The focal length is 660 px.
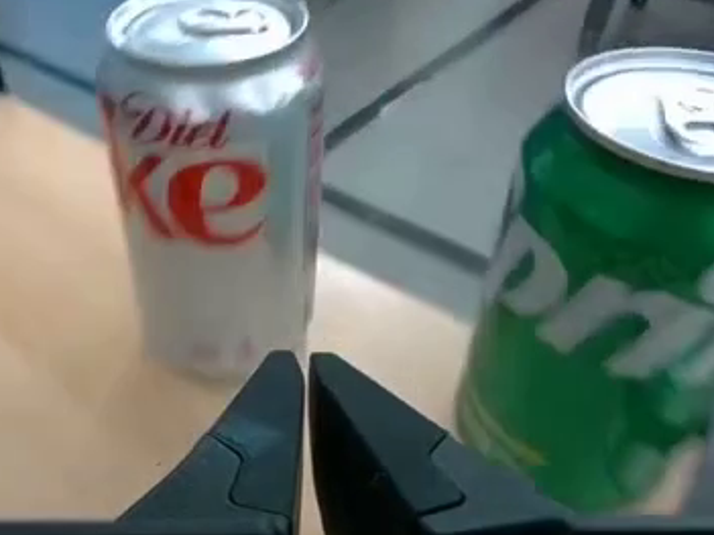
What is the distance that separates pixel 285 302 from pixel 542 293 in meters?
0.092

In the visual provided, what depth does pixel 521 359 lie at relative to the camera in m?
0.175

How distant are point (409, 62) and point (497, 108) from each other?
447mm

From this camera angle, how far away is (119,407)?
0.737ft

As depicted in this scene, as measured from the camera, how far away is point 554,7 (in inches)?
120.21

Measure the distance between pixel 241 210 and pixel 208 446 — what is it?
118mm

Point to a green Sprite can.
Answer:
[656, 289]

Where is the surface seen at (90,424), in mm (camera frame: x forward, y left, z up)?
(219, 93, -55)

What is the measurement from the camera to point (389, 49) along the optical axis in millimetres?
2697

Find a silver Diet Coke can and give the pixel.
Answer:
[212,180]

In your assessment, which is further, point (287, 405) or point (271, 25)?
point (271, 25)

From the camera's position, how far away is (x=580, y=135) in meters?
0.146

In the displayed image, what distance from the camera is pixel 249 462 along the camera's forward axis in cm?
6.7

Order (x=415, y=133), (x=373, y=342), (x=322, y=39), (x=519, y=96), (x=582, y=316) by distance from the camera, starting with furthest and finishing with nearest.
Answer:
(x=322, y=39), (x=519, y=96), (x=415, y=133), (x=373, y=342), (x=582, y=316)

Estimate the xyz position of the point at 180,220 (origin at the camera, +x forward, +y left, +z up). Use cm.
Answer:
(18.2, 5.0, 1.3)

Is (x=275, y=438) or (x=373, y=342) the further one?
(x=373, y=342)

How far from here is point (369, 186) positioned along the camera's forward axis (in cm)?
200.4

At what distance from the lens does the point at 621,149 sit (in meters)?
0.137

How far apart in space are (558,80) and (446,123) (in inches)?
21.33
